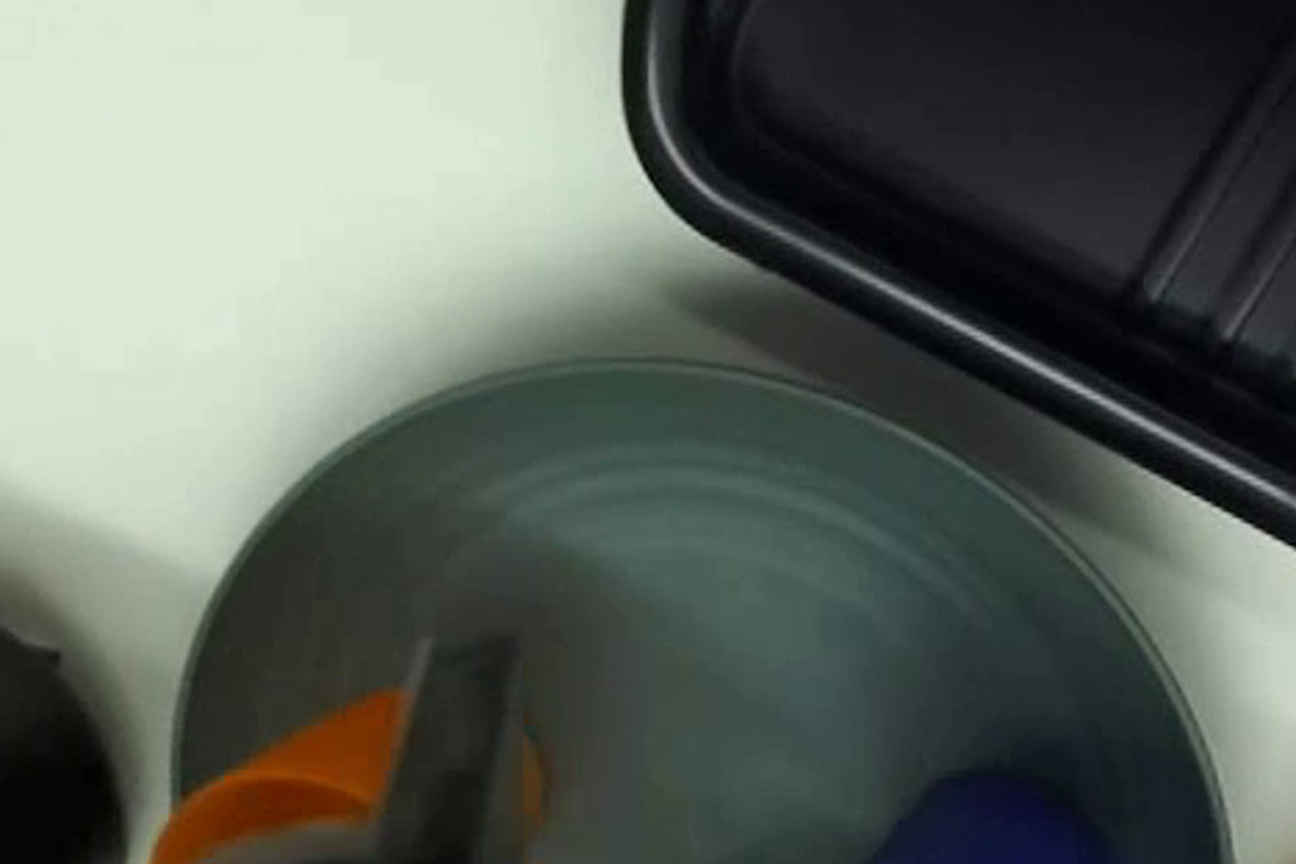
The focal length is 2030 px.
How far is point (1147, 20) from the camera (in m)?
0.418
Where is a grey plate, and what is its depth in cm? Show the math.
Position in the image: (810, 621)
Edges: (222, 582), (1216, 791)
Apparent span = sqrt((1216 - 222)^2 + (791 - 582)^2) = 1016 px
True span ≈ 23.2 cm
Distance from the camera = focal length * true span / apparent span = 2030 * 23.2 / 1016 = 46.4 cm
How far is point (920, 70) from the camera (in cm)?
43.3
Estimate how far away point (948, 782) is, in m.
0.467
